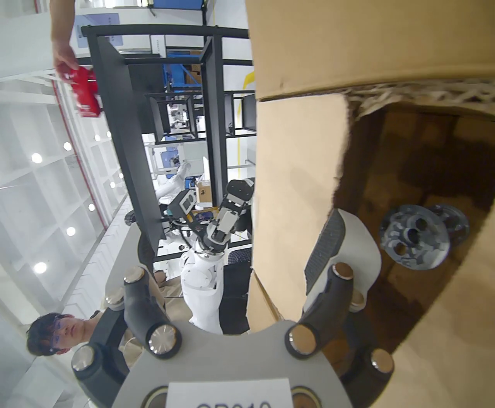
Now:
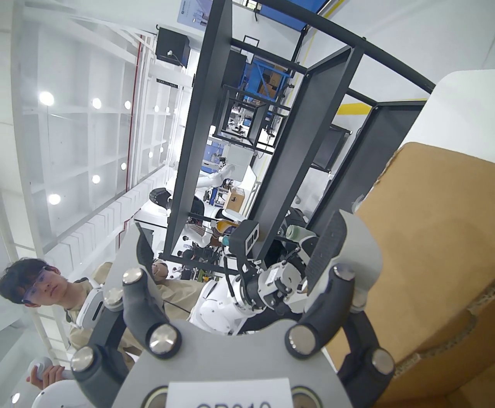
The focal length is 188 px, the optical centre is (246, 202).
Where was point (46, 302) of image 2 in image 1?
[72, 343]
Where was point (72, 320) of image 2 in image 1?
hidden
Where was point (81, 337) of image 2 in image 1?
hidden
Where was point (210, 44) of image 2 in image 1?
[101, 76]
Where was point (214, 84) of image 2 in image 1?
[124, 105]
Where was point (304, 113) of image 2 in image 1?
[211, 97]
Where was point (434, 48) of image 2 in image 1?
out of view
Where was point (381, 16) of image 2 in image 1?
out of view
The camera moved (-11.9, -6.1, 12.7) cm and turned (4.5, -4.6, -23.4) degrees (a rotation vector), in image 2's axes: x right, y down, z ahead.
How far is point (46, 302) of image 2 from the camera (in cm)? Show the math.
Match in image 1: (72, 343)
Lens distortion: too large to triangulate
Depth by eye ≈ 72.0 cm
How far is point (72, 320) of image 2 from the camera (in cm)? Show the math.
Match in image 1: hidden, so can't triangulate
Depth by eye ≈ 74.9 cm
